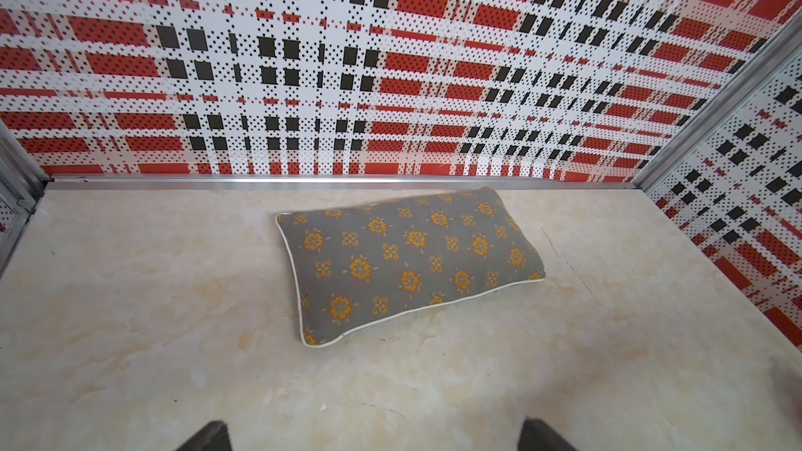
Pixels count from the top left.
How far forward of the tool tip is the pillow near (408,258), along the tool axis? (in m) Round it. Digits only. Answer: 0.28
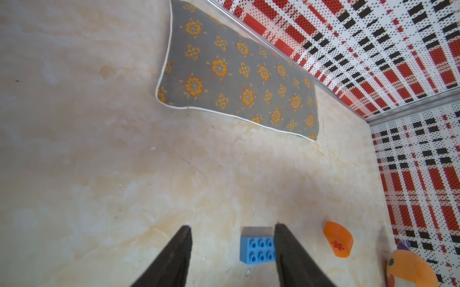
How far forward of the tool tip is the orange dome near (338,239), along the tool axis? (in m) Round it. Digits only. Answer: 0.16
